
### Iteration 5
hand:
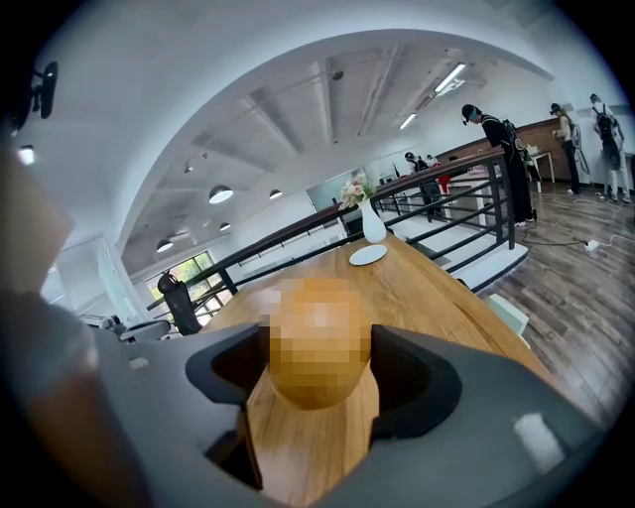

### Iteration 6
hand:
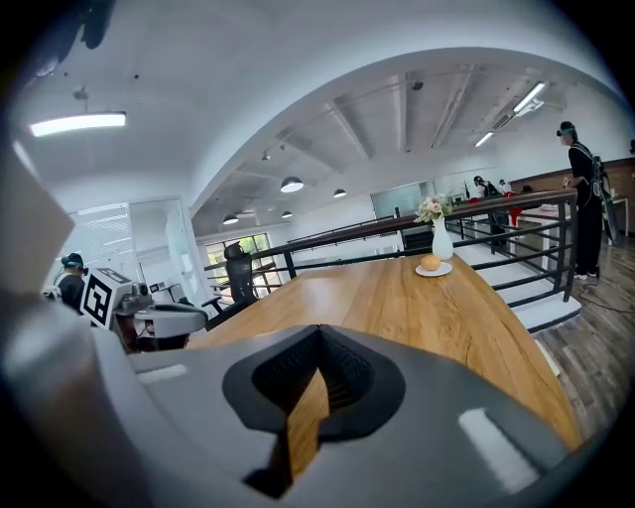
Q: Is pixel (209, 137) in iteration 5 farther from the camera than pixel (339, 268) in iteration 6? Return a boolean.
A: True
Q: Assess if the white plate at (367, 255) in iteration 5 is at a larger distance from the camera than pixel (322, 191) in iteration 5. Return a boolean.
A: False
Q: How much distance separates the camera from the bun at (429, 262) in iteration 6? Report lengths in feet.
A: Around 1.8 feet.
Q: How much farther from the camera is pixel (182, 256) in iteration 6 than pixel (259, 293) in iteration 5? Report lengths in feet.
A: 5.9 feet.
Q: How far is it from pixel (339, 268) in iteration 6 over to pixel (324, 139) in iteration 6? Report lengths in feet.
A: Around 15.3 feet.
